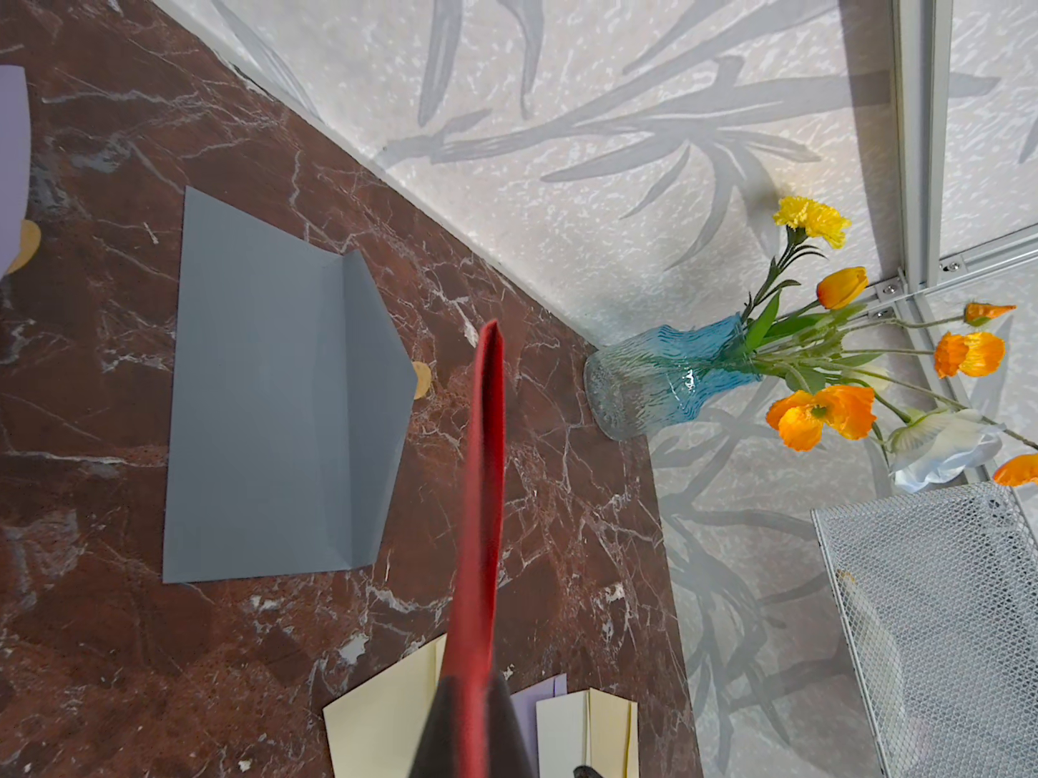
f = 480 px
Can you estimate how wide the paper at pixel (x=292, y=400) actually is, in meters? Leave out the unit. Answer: 0.137
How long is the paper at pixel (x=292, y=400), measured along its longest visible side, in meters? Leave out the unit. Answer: 0.219
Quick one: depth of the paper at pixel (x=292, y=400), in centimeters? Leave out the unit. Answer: 31.4
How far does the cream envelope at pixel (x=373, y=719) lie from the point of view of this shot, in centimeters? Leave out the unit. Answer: 29.9
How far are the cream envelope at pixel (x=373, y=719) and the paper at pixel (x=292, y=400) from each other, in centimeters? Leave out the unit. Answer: 19.5
